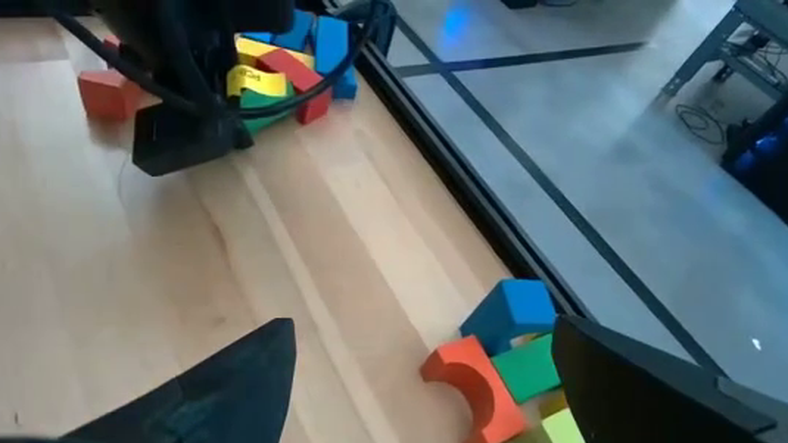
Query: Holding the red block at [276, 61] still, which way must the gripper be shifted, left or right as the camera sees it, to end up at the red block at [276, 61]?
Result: left
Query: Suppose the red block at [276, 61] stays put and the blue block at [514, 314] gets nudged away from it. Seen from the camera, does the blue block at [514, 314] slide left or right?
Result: right
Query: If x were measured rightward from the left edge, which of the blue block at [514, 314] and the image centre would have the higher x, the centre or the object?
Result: the object
